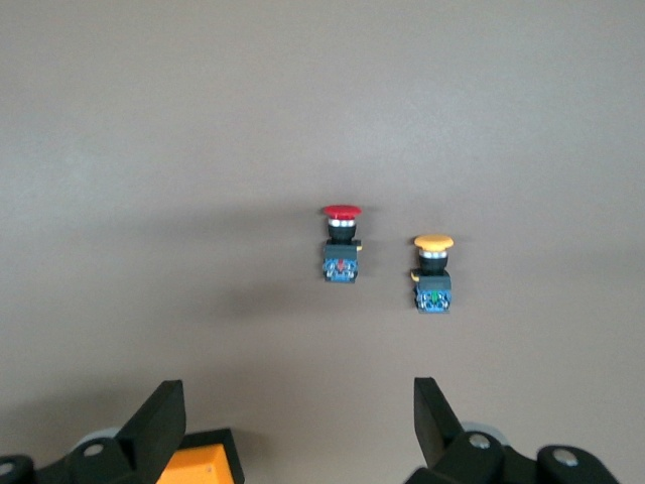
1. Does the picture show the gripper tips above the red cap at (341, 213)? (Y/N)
N
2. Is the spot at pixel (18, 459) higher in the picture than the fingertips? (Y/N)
N
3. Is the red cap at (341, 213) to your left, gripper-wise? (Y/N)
N
